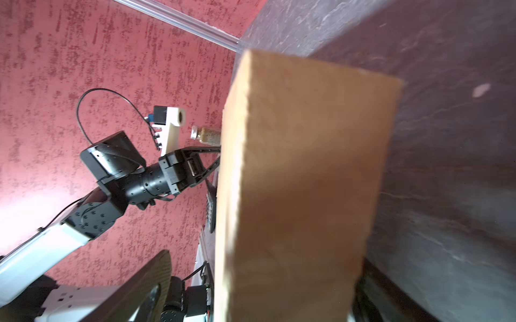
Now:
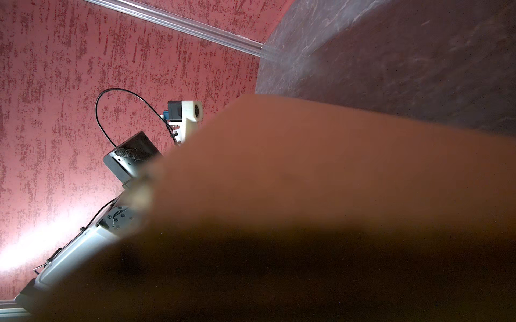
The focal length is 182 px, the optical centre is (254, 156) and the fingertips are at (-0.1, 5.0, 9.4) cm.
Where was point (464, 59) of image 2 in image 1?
[412, 58]
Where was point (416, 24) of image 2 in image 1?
[375, 26]
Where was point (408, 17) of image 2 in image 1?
[369, 20]
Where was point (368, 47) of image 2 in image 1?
[335, 44]
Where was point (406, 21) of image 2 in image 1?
[367, 23]
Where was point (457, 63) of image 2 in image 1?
[406, 61]
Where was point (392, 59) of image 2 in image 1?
[355, 57]
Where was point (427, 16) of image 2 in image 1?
[384, 18]
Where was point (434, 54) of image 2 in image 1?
[388, 53]
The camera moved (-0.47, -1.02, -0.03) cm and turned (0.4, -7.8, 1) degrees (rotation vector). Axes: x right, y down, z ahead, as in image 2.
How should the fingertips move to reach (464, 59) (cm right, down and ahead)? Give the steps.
Same point in image 1: (412, 58)
Lens distortion: small, but non-square pixels can throw off triangulation
Depth: about 12.3 cm
Right of the camera: about 14.3 cm
Down from the camera: about -6.2 cm
Offset = (right, down, depth) - fingertips = (14.3, -6.2, 12.3) - (-0.1, 5.0, 9.4) = (14.4, -11.2, 2.9) cm
Between the fingers? no
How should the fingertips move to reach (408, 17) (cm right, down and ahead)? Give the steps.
Same point in image 1: (369, 20)
Lens distortion: small
Corrected for the turn = (369, 20) rotated by (-0.4, 7.8, -1) degrees = (404, 6)
Disparity in y = 6 - 17 = -11 px
Pixels from centre = 6 - 156 = -150 px
Depth = (focal length * move down - pixels from centre * move ahead) / disparity = (182 * (-1.02) - (-150) * (-0.03)) / (-11) = (-185.64 - 4.5) / (-11) = -190.14 / (-11) = 17.3 cm
Right of the camera: about 14.7 cm
Down from the camera: about -12.4 cm
Offset = (right, down, depth) - fingertips = (14.7, -12.4, 17.3) - (-0.1, 5.0, 9.4) = (14.8, -17.4, 7.9) cm
Between the fingers? no
